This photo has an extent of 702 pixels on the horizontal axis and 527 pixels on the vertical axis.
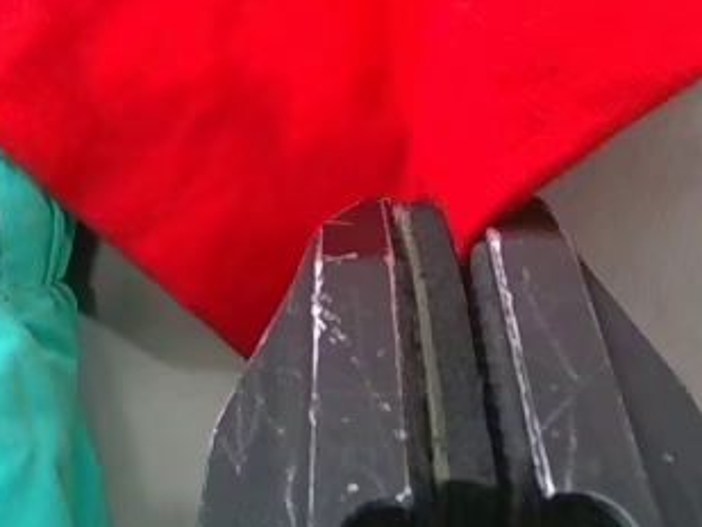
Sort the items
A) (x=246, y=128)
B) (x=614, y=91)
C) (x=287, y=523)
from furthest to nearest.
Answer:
(x=246, y=128) > (x=614, y=91) > (x=287, y=523)

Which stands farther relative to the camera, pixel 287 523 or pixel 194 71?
pixel 194 71

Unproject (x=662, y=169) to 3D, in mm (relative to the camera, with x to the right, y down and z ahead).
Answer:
(35, -11, 99)

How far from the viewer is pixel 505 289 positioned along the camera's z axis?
2.75 inches

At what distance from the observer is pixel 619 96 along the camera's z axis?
91 mm

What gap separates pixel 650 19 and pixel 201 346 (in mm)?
67

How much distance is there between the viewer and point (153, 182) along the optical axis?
0.12 meters

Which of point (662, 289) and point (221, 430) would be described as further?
point (662, 289)

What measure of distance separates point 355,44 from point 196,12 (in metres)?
0.02

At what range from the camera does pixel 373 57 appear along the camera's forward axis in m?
0.11

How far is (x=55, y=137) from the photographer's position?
11.8cm

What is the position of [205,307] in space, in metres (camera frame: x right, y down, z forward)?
(-0.018, 0.005, 0.114)

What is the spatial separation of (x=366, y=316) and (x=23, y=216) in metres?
0.07

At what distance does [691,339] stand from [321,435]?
0.05 meters

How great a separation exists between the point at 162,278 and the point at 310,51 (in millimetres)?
35

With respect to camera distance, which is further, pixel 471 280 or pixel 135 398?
pixel 135 398

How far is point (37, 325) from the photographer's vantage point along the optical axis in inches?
4.46

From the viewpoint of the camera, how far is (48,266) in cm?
11.8

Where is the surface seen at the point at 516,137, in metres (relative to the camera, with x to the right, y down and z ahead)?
(0.017, -0.013, 0.090)

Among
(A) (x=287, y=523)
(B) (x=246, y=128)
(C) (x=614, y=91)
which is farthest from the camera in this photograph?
(B) (x=246, y=128)

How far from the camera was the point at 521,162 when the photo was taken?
89 mm

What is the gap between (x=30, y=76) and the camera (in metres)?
0.12
